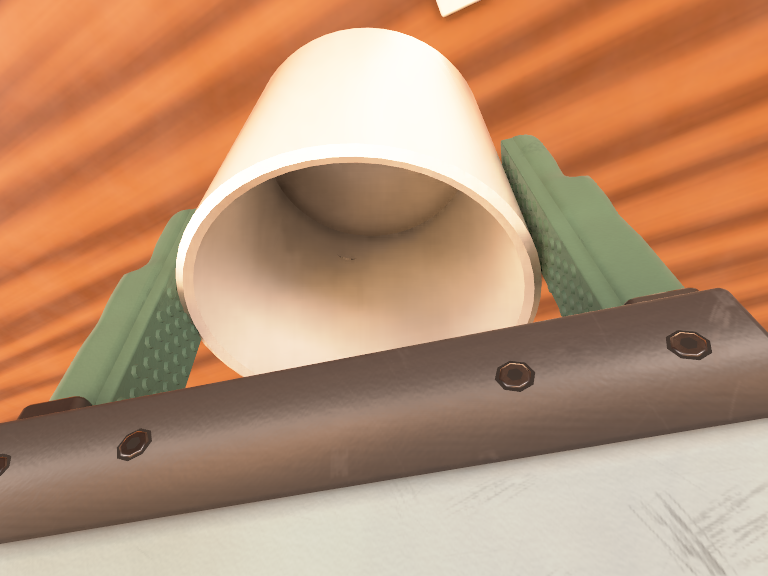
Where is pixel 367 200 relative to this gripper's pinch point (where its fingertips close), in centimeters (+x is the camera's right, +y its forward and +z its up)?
(0.2, 5.0, 1.0)

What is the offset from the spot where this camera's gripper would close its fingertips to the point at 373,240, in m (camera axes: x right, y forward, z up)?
(0.004, 0.059, -0.006)

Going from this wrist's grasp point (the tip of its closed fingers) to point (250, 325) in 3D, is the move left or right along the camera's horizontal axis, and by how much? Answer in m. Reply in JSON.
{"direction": "left", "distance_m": 0.032}

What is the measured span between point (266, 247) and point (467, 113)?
8.3 centimetres

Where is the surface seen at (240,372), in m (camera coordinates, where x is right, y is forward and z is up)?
(-0.041, 0.140, -0.024)

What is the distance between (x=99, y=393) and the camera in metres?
0.093

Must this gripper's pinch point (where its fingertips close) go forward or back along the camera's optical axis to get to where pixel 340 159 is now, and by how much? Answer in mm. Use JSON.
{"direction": "back", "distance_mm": 55}

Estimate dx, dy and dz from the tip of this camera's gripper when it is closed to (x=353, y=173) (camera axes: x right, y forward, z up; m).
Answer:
(-0.003, 0.041, 0.019)

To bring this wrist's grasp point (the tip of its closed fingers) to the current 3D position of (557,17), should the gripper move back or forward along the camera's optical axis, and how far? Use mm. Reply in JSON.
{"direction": "forward", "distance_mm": 130}

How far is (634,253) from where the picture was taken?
0.298 feet

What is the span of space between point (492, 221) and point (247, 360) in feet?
0.281

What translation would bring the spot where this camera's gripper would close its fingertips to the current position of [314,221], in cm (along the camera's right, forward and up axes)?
(-2.0, 5.6, 0.2)

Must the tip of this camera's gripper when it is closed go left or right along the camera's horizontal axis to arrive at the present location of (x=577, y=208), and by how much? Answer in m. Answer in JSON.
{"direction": "right", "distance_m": 0.051}

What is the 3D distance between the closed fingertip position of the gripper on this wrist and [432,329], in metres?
0.050

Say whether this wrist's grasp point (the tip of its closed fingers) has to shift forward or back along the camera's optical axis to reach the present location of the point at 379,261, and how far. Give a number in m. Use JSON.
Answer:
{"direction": "forward", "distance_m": 0.049}

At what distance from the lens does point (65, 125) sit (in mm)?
360

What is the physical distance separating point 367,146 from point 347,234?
118 mm

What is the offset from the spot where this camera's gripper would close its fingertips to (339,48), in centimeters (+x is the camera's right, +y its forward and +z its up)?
(-0.4, -0.8, 4.4)

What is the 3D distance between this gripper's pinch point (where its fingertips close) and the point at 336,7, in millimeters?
196

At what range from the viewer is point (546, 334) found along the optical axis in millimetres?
64
